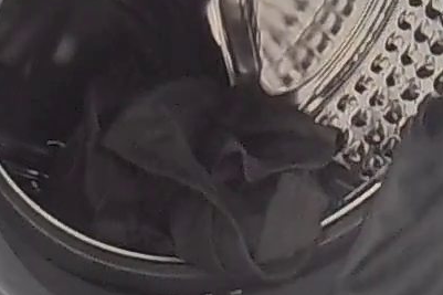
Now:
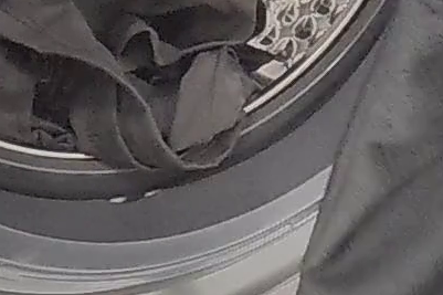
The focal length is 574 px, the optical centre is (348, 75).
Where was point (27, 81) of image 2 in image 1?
[134, 192]
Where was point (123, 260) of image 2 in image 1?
out of view
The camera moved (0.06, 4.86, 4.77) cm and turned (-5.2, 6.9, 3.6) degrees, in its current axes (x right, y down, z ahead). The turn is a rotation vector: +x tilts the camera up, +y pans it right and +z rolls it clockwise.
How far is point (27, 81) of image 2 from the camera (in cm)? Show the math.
In image 1: (134, 192)
Lens distortion: too large to triangulate
Depth by eye ≈ 28.1 cm
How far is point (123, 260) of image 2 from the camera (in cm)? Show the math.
In image 1: out of view, so can't triangulate
Depth by eye ≈ 24.0 cm
